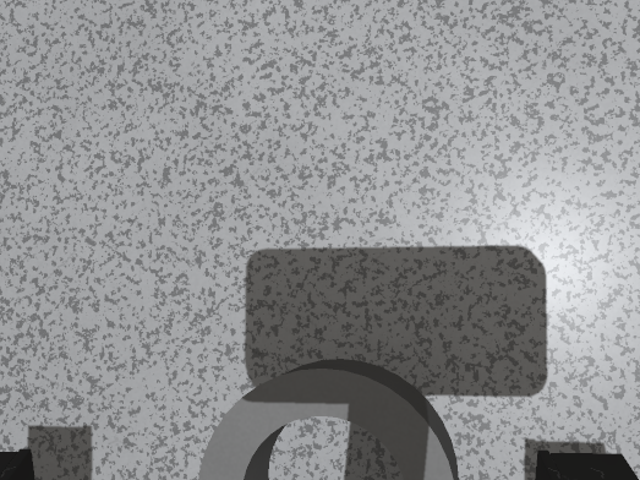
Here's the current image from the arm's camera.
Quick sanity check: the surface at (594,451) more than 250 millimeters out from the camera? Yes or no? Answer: no
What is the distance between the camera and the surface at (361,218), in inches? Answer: 6.2 inches
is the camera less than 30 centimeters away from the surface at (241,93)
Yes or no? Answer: yes
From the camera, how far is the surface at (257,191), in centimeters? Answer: 16.3 centimeters
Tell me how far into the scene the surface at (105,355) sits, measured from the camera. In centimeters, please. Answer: 16.8 centimeters
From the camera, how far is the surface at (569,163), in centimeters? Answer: 14.9 centimeters
